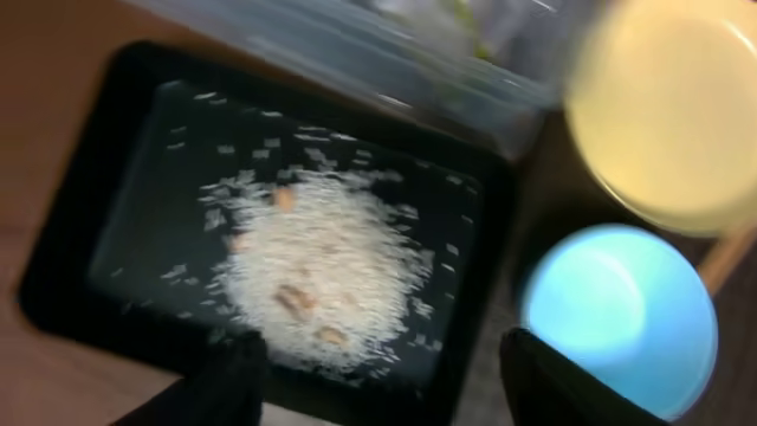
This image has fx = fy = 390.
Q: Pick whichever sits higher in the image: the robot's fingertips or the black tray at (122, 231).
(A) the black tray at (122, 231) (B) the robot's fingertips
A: A
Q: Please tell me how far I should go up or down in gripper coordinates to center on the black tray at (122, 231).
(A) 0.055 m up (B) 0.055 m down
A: B
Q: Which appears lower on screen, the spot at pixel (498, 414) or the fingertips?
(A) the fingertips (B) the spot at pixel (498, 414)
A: B
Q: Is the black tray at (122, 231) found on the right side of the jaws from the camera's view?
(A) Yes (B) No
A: B
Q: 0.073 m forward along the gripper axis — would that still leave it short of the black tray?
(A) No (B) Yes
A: B
